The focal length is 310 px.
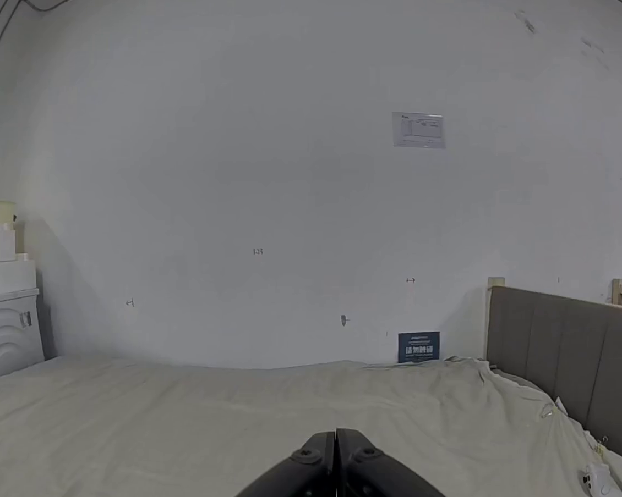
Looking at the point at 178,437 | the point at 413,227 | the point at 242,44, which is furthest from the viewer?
the point at 242,44

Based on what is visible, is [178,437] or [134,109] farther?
[134,109]

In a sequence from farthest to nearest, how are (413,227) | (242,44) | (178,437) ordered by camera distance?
(242,44) > (413,227) > (178,437)

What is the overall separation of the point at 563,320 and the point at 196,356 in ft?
4.353

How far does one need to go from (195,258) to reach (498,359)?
4.032ft

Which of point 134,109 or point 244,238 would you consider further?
point 134,109

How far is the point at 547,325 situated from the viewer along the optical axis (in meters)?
0.650

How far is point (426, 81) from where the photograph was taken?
3.949ft

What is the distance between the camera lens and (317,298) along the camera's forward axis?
1.204 meters

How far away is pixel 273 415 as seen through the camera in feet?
2.374

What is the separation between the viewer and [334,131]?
1.232 meters

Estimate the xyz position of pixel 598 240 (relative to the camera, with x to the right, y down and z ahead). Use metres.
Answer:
(1.387, -0.104, 1.096)

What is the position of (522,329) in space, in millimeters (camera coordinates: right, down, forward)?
(643, 229, 784)

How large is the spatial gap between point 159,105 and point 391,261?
1.281m

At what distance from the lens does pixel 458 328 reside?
114.6 centimetres

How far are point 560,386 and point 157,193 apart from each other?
1.597 meters

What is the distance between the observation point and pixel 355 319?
3.892 ft

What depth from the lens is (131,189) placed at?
130.4 cm

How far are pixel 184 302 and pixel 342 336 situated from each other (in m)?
0.677

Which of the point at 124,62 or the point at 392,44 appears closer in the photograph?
the point at 392,44

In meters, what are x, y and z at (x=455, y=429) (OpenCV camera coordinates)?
(0.320, 0.397, 0.564)

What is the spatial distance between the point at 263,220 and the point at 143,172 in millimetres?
632

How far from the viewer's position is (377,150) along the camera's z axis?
3.982ft
